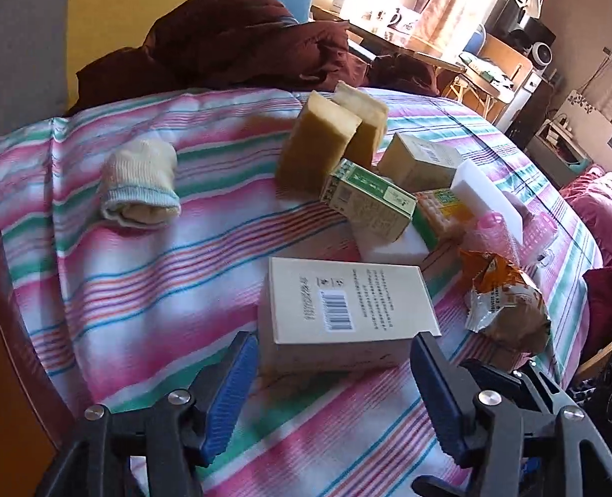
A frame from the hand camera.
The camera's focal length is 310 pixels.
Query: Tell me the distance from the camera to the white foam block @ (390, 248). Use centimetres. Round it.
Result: 24cm
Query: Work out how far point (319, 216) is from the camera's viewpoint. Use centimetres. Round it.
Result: 27cm
